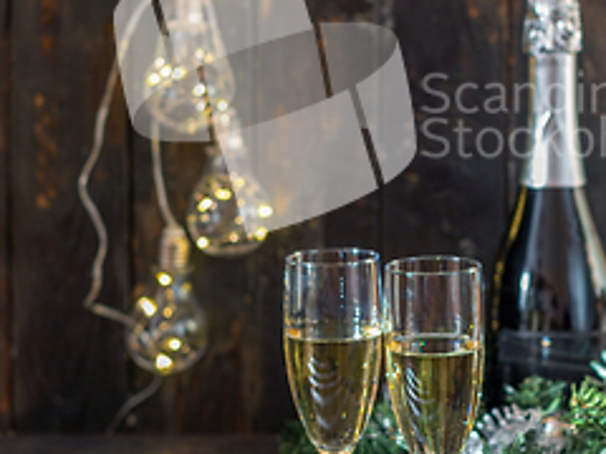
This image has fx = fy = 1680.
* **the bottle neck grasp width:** 32 millimetres
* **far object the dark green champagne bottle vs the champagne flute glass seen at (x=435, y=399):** The dark green champagne bottle
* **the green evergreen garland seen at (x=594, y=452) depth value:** 1045 millimetres
